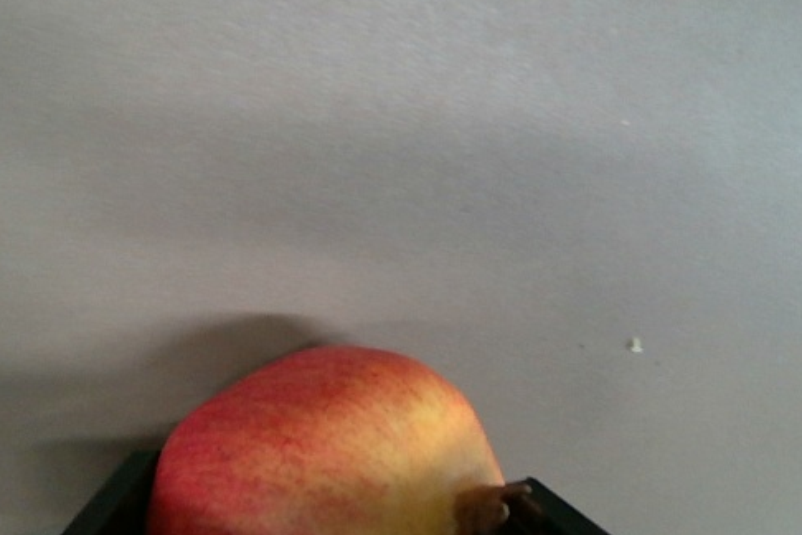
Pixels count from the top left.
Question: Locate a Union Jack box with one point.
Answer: I can't tell, because I don't see any Union Jack box.

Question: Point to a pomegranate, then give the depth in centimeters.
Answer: x=327, y=489, 12 centimetres

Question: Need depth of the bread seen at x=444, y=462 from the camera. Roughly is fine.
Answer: I can't find the bread in this picture.

